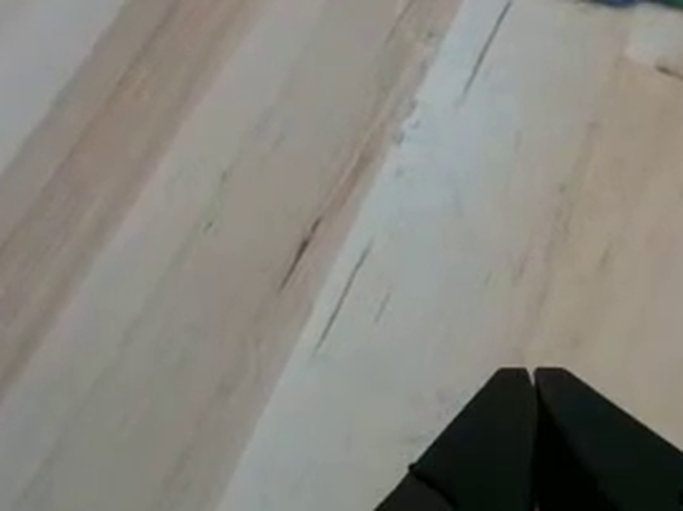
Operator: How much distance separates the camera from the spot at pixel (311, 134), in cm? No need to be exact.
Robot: 19 cm
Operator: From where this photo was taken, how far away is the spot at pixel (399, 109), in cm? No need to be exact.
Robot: 20 cm
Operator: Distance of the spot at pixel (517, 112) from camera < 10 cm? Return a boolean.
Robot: false
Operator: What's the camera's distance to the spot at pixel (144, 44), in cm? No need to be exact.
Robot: 20 cm
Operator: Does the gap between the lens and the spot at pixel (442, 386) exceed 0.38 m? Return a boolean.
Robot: false
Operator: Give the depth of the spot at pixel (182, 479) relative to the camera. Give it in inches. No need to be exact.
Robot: 6 in
